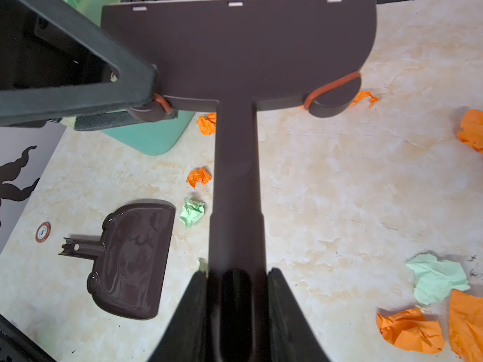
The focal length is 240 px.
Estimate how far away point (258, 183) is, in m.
0.098
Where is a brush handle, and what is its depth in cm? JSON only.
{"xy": [236, 295], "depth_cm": 8.0}
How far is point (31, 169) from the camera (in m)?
0.645
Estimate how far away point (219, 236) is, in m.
0.089
